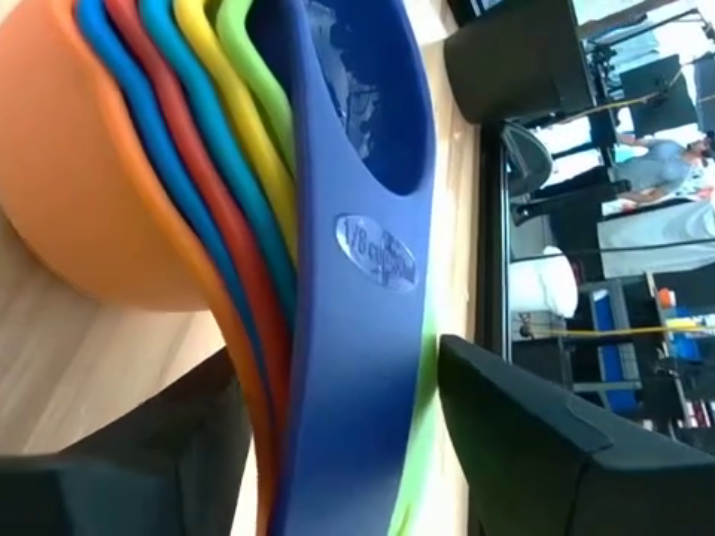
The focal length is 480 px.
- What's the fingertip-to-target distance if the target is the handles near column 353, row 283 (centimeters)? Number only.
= 4.4
